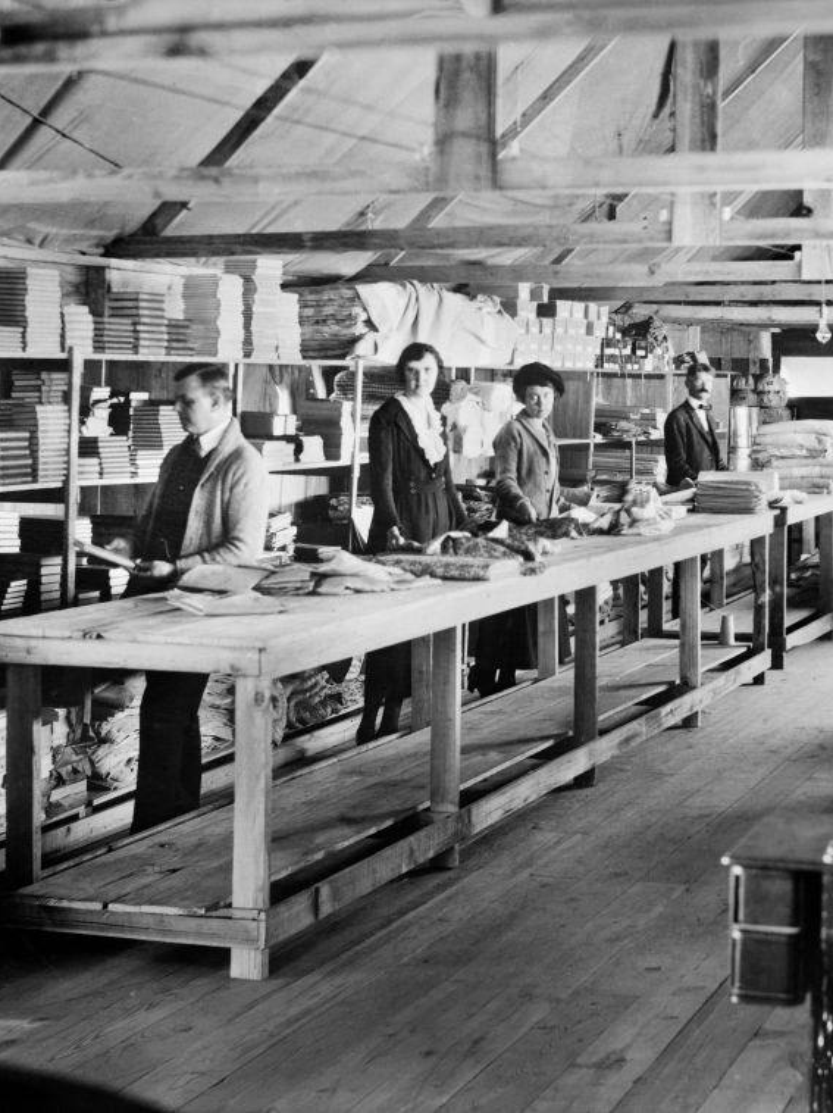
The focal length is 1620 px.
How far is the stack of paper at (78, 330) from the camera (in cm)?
671.1
